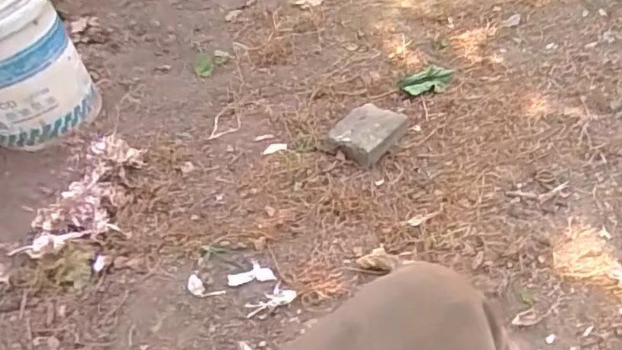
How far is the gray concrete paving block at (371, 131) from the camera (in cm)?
126.4
